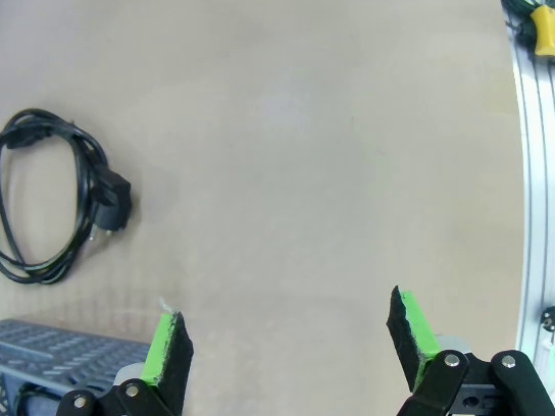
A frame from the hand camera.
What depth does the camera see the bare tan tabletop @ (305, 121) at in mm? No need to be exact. 289 mm
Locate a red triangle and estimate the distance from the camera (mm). not found
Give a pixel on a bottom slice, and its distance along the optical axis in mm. not visible
